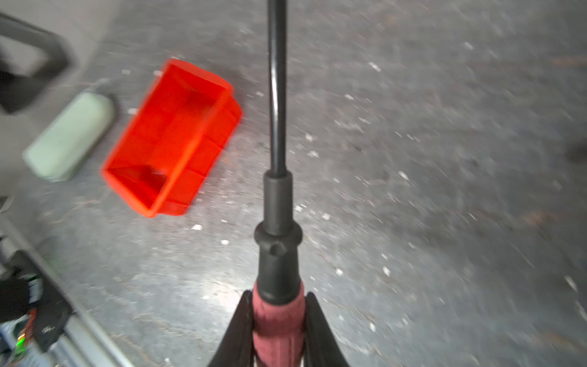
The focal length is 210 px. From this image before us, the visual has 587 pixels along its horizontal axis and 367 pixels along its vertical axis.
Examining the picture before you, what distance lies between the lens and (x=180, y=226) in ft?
1.030

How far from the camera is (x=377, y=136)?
0.847ft

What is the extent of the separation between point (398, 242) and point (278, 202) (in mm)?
216

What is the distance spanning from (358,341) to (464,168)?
0.210m

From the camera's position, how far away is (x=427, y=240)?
0.220 meters

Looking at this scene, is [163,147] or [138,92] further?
[138,92]

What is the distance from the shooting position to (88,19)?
513mm

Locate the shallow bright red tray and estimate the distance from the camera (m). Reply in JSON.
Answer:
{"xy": [206, 152], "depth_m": 0.290}

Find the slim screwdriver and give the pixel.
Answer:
[277, 253]

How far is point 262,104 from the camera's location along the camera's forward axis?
0.318 metres

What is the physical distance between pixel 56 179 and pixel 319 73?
52.3 centimetres

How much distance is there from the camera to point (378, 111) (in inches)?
10.42

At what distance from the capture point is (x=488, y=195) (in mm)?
213

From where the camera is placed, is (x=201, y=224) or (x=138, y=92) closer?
(x=201, y=224)

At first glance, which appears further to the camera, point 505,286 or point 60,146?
point 60,146

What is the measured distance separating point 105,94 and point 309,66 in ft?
1.433

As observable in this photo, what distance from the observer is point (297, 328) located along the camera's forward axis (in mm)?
72

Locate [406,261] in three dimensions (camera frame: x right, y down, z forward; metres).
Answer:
(0.133, 0.079, 0.221)

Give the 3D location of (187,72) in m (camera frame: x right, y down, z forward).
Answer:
(-0.140, -0.152, 0.304)
